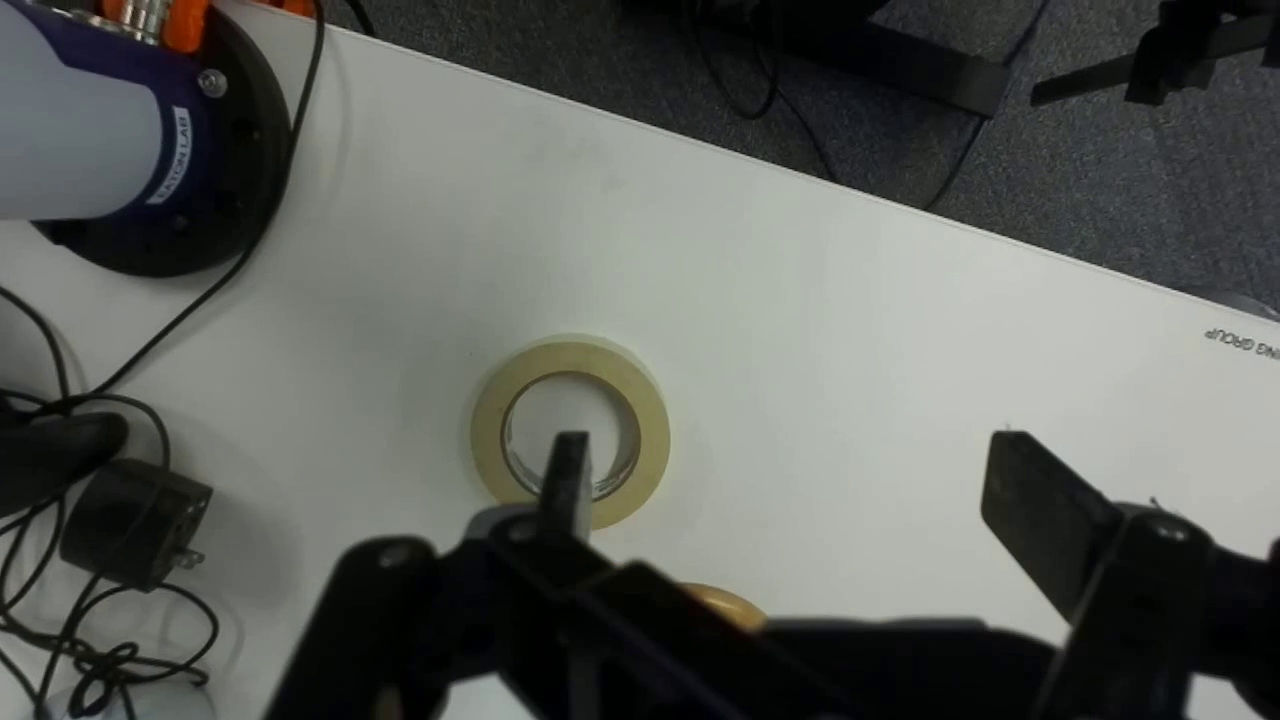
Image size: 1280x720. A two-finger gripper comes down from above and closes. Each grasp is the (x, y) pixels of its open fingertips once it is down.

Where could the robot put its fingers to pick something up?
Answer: [[466, 383], [535, 411]]

